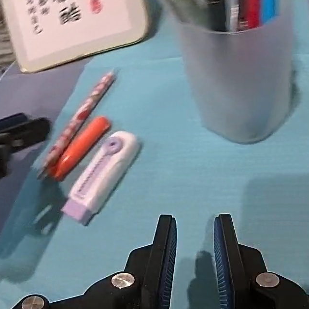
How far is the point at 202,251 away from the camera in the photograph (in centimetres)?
17.3

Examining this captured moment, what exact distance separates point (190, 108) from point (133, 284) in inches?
7.38

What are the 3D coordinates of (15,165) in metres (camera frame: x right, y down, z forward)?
(-0.138, 0.012, 0.273)

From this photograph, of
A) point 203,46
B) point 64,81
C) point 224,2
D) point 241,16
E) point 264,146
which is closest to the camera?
point 224,2

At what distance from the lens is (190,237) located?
0.181 m

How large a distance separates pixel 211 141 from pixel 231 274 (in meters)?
0.149

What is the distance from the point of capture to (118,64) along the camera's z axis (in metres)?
0.319

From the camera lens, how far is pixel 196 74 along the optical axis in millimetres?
175

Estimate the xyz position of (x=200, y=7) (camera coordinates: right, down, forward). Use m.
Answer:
(0.021, -0.074, 0.134)

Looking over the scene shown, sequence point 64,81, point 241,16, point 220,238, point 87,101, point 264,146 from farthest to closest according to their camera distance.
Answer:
point 64,81 → point 87,101 → point 264,146 → point 241,16 → point 220,238

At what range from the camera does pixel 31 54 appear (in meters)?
0.358

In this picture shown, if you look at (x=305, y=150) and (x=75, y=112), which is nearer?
(x=305, y=150)

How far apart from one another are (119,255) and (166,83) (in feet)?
0.530

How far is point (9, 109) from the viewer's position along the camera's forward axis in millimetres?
337

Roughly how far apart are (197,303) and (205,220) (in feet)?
0.178

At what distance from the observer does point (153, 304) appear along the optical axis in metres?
0.073

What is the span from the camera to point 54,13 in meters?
0.326

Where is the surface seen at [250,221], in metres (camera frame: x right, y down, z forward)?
(0.059, 0.042, 0.174)

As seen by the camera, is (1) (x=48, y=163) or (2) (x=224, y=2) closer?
(2) (x=224, y=2)

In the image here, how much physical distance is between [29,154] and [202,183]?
0.177 metres

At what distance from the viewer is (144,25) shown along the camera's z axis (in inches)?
12.50

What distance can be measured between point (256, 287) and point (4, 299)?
0.202 meters

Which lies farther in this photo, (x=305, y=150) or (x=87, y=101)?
(x=87, y=101)
